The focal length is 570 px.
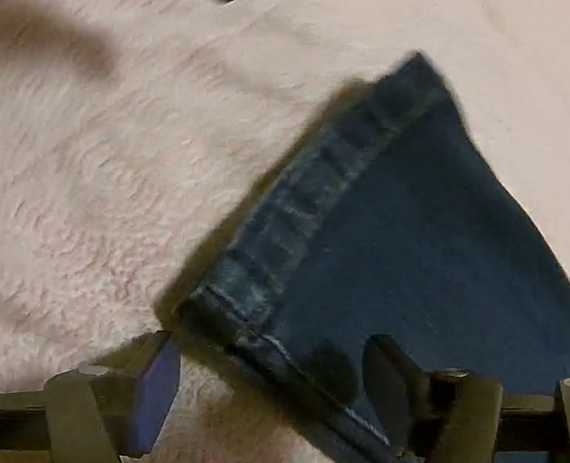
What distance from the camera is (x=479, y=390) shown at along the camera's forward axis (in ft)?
0.29

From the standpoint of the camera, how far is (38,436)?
0.08 meters

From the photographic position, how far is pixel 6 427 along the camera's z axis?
0.08m

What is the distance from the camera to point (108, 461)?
0.221 ft

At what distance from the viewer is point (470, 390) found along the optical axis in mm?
90
